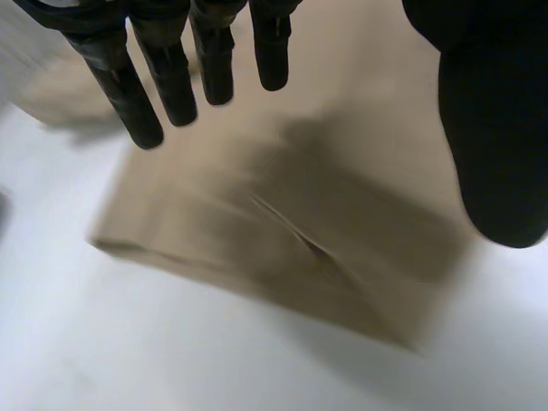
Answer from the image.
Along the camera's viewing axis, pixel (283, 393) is six inches out.
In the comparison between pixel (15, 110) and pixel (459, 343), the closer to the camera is pixel (459, 343).
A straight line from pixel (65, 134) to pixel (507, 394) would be nineteen inches long.
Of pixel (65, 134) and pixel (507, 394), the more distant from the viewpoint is pixel (65, 134).
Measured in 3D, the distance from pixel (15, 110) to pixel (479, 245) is twenty-eight inches.
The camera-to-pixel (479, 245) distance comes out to six inches.
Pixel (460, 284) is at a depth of six inches.
